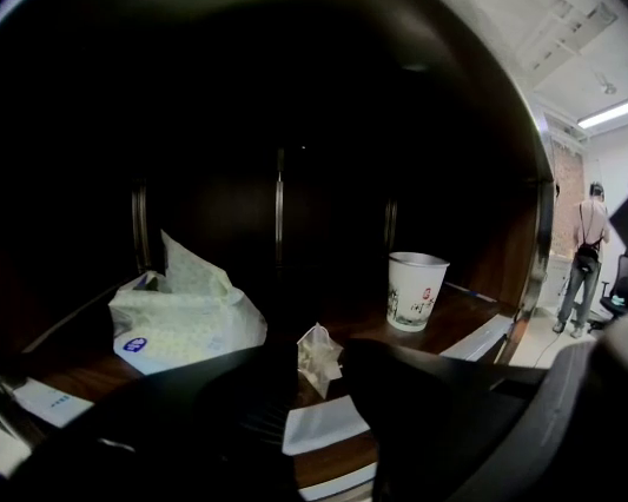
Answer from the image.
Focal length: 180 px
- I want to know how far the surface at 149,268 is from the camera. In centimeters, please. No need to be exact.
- 33 cm
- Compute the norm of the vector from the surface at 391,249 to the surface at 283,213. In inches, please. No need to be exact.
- 14 in
